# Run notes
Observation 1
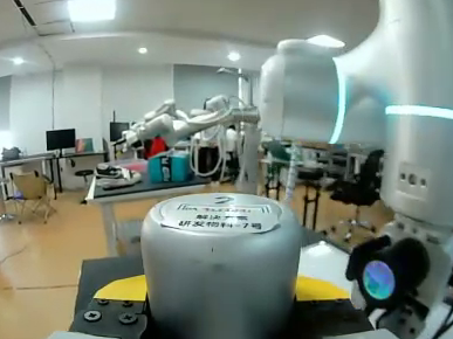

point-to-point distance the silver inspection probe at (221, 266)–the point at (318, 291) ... 5 centimetres
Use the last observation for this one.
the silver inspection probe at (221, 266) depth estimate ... 7 centimetres
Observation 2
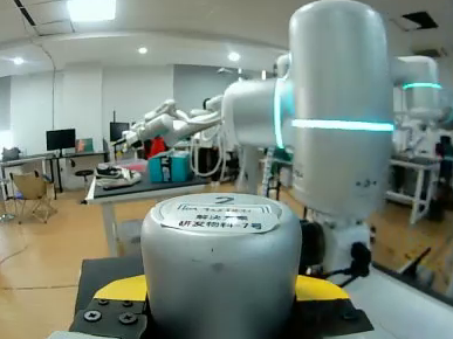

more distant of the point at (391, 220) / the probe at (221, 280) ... the point at (391, 220)
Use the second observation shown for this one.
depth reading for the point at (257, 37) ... 378 centimetres
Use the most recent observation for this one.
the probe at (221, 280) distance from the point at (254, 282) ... 1 centimetre
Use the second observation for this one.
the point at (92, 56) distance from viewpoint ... 368 centimetres
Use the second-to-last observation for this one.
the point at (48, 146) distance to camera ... 352 centimetres
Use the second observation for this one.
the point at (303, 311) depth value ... 7 centimetres
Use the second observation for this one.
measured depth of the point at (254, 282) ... 7 centimetres
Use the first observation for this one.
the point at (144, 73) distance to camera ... 455 centimetres
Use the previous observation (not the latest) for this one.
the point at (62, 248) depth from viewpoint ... 201 centimetres
